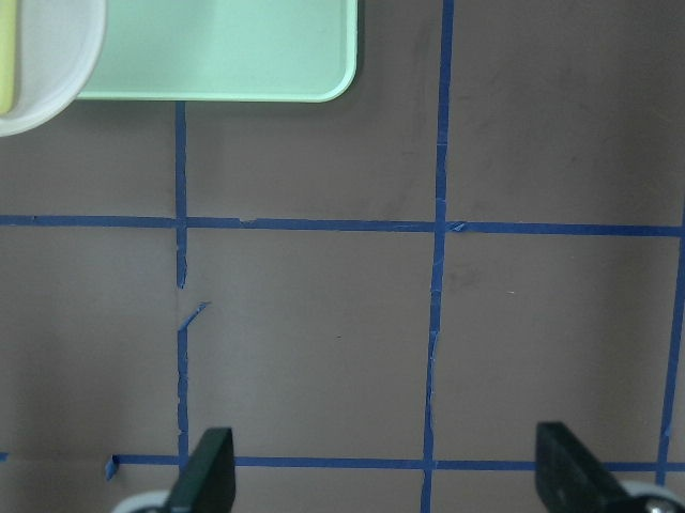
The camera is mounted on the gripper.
**Estimate how far from the lens the point at (642,127) is. [cm]**
around 45.8 cm

**Estimate how far from the lens the point at (183,378) is. [cm]**
around 48.3 cm

**Estimate how far from the lens the point at (460,91) is. [cm]**
around 45.4 cm

**Estimate how far from the lens the point at (467,464) is. [cm]**
around 49.5 cm

**Estimate how far from the lens the point at (409,448) is. [cm]**
around 49.3 cm

**Estimate how far from the lens the point at (383,327) is. [cm]**
around 47.9 cm

**What depth would a depth sensor at the camera report for the point at (448,106), in cm?**
around 45.5 cm

**Distance, the point at (467,464) to the point at (383,327), in cm?**
around 16.4 cm

